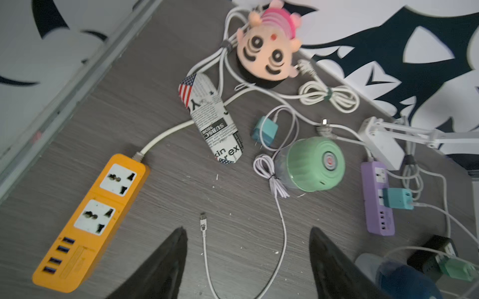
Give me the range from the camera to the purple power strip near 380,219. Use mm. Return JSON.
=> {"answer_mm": 376}
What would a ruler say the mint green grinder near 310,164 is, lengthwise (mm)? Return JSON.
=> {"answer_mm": 120}
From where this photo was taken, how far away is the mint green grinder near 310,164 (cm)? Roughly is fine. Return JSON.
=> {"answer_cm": 25}
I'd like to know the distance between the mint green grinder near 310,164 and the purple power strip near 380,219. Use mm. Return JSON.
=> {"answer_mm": 275}
